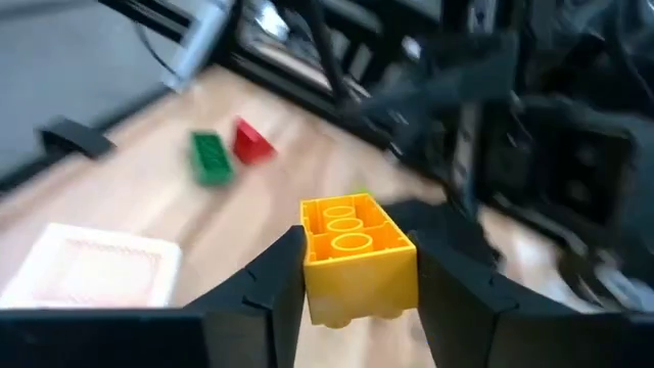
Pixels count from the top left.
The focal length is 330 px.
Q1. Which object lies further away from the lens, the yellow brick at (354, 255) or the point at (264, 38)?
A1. The point at (264, 38)

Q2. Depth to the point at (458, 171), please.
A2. 19.6 centimeters

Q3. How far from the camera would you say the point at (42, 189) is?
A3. 27.9 centimeters

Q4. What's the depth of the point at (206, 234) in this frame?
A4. 31.1 centimeters

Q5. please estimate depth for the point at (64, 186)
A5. 28.8 centimeters

